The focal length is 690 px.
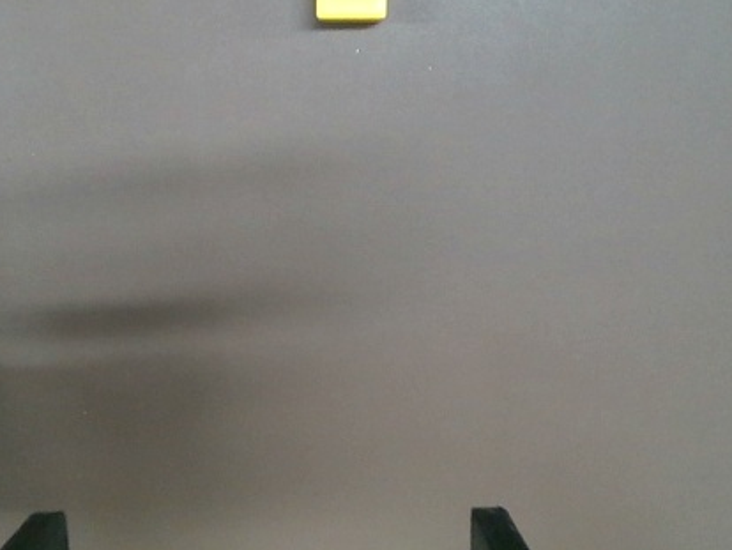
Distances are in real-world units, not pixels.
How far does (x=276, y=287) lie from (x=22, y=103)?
0.849 feet

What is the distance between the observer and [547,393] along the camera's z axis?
2.068 feet

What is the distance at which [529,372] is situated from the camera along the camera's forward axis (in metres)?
0.624

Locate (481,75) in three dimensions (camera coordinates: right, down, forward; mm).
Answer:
(90, -157, 544)

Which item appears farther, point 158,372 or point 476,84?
point 158,372

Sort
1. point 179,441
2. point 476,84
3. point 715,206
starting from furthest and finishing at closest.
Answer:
point 179,441 > point 715,206 > point 476,84

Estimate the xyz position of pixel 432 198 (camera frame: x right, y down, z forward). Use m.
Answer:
(0.054, -0.063, 0.572)

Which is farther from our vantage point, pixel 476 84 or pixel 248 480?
pixel 248 480

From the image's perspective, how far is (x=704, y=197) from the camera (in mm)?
579

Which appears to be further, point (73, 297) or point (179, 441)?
point (179, 441)

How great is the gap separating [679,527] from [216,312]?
48.8cm

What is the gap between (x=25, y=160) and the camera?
551 mm

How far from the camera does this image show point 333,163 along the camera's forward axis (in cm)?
56.1

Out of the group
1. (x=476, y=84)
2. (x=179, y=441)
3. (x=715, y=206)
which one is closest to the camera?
(x=476, y=84)

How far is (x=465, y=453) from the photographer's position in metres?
0.647

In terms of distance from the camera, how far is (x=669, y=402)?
0.636 meters

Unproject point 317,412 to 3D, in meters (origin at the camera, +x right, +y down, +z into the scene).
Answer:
(-0.046, 0.127, 0.630)

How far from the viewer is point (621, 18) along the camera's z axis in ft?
1.752

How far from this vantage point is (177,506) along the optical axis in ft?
2.158

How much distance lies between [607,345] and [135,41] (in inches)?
18.63

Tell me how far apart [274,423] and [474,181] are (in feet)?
0.929

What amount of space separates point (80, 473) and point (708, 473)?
59.5cm

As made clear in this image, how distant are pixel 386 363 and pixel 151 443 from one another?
9.30 inches
